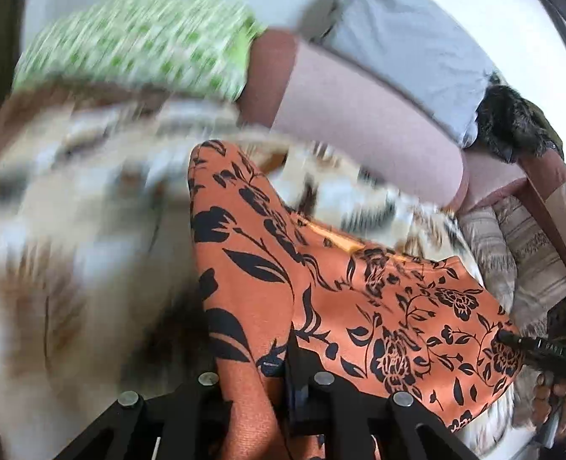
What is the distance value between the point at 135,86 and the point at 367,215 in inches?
20.39

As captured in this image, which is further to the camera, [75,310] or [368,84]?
[368,84]

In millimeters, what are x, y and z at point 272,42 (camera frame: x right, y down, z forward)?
(-16, -477, 532)

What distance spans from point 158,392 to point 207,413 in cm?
16.1

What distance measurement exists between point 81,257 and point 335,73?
0.648 meters

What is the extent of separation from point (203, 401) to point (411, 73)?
859mm

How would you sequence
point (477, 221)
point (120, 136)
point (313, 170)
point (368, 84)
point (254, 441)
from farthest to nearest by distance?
point (477, 221)
point (368, 84)
point (313, 170)
point (120, 136)
point (254, 441)

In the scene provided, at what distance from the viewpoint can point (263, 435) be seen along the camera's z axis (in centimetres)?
6.1

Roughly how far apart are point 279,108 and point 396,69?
1.276ft

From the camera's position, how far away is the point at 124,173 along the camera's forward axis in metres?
0.306

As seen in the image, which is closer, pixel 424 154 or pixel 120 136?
pixel 120 136

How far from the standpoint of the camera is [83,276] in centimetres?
20.2

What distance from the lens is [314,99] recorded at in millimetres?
554

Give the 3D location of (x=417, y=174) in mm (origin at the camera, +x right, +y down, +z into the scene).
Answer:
(404, -174, 692)

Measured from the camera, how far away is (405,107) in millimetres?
643

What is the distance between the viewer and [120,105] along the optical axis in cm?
36.1

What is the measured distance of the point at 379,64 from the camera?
1.934 feet

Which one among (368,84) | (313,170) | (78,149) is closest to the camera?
(78,149)

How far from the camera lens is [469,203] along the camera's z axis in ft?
2.640

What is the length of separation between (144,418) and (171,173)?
343 mm

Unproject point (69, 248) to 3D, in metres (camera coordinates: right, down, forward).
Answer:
(-0.230, 0.013, 0.211)

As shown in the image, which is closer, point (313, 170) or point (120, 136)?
point (120, 136)

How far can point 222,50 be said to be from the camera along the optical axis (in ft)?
1.317
